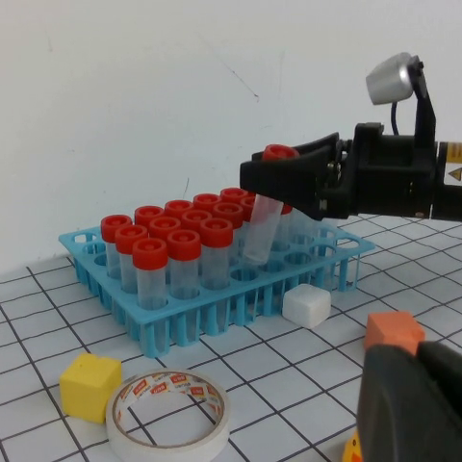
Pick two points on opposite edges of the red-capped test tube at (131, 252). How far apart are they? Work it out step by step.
Real span ≈ 6.3 cm
Opposite edges: (131, 224), (131, 293)
Span in the image = 293 - 224 = 69 px
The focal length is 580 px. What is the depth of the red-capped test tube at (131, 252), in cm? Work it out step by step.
Distance from the camera = focal length * real span / span in the image = 580 * 6.3 / 69 = 53.0 cm
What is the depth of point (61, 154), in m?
0.691
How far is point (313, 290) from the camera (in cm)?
58.7
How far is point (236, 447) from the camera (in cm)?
43.0
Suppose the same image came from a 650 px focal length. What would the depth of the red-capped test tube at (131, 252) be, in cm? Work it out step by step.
Distance from the camera = focal length * real span / span in the image = 650 * 6.3 / 69 = 59.3 cm
